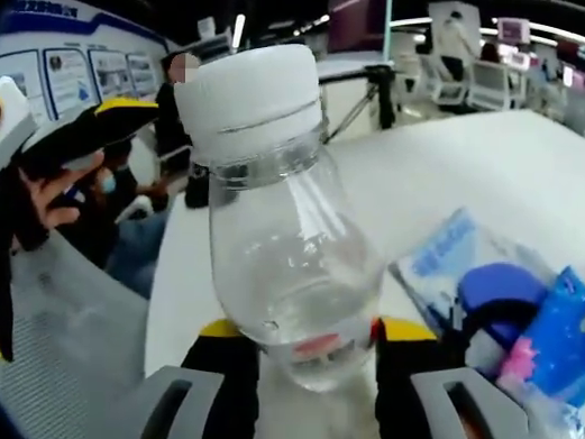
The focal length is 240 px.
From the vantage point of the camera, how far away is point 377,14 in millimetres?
313

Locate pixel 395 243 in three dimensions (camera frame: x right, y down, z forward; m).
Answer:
(0.101, 0.024, 0.220)

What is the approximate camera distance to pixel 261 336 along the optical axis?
0.07m

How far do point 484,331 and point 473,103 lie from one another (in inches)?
105.40

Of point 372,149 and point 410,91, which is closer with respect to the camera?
point 372,149

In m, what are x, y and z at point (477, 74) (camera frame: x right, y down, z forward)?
(1.797, -1.448, 1.491)

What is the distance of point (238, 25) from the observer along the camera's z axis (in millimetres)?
3216

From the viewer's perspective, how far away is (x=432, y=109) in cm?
222.3

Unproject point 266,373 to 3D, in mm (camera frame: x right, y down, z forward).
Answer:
(-22, 114, 150)

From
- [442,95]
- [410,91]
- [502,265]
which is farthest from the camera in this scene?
[410,91]

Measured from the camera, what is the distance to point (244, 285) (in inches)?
2.48

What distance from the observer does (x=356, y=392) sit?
0.409 ft

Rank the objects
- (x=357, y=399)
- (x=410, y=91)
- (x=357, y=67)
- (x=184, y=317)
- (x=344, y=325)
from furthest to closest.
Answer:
(x=410, y=91), (x=357, y=67), (x=184, y=317), (x=357, y=399), (x=344, y=325)

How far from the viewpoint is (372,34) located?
0.35m

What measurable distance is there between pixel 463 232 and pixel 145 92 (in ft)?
12.55

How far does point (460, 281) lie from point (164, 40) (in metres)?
5.58

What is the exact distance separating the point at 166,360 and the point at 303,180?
0.21 meters

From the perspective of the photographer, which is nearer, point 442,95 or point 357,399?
point 357,399

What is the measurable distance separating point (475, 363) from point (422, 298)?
0.07 metres

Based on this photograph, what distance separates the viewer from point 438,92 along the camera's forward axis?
2.01 m

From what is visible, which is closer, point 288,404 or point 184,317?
point 288,404

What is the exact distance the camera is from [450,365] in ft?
0.18

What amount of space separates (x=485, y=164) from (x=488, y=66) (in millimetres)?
2285
